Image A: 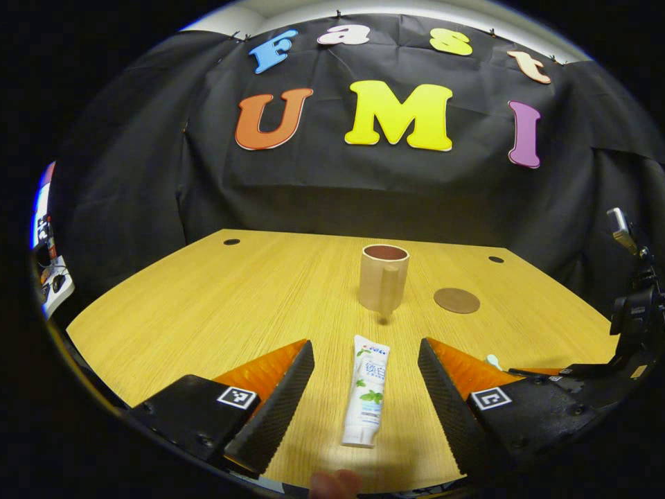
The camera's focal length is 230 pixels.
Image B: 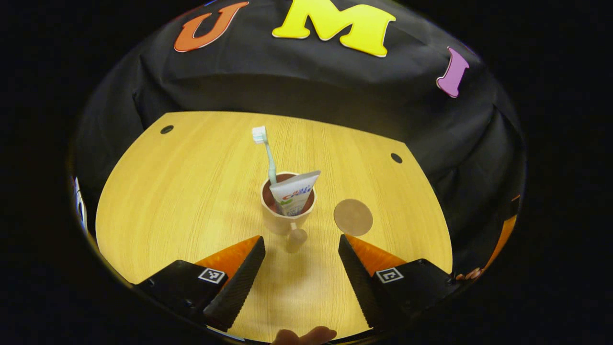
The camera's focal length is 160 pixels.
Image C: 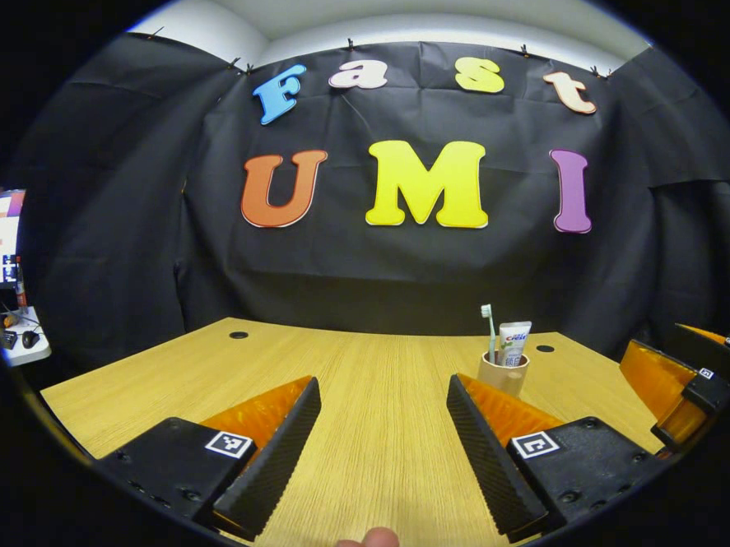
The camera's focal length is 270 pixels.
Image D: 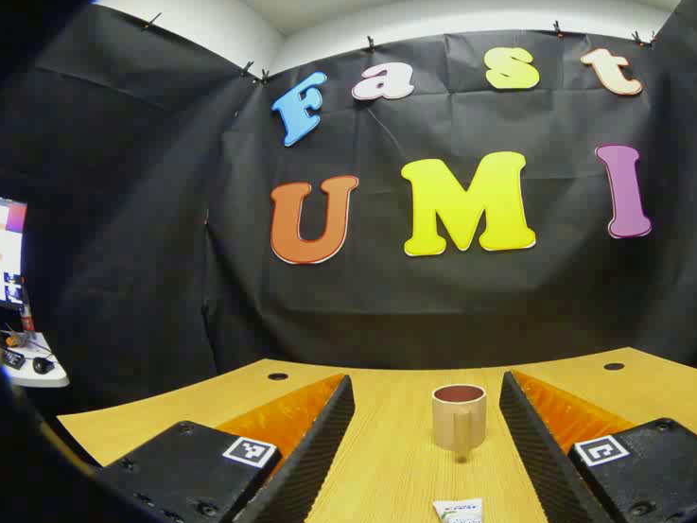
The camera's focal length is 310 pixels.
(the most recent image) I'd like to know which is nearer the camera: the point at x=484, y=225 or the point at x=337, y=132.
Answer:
It looks like the point at x=484, y=225 is nearer.
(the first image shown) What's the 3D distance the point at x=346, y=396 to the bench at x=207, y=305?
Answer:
The distance is about 0.264 metres.
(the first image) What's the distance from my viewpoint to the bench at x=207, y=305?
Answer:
The depth is 0.312 metres.
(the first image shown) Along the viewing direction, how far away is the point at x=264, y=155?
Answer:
It's 0.649 metres away.
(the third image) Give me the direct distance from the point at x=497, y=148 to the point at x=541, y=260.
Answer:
They're about 0.318 metres apart.
